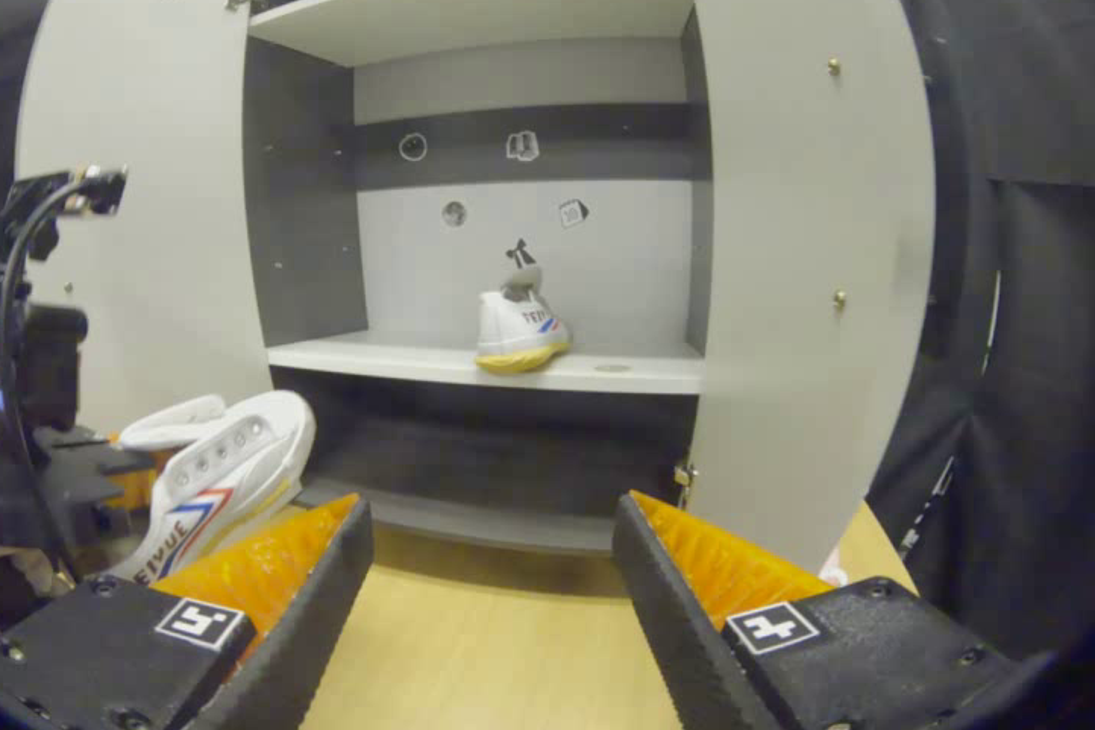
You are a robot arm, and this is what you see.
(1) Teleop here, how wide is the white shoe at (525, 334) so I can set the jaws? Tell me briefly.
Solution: Around 6.9 centimeters, I'd say.
